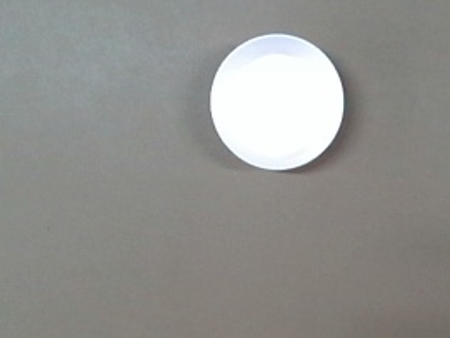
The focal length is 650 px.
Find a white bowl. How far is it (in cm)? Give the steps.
Position in the image: (279, 89)
Opposite edges: (276, 34), (276, 169)
Apparent span = 169 - 34 = 135 px
Physical span ~ 12.2 cm
Depth = focal length * physical span / apparent span = 650 * 12.2 / 135 = 58.7 cm
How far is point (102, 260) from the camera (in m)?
0.65
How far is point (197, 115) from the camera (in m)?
0.62
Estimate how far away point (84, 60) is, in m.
0.62
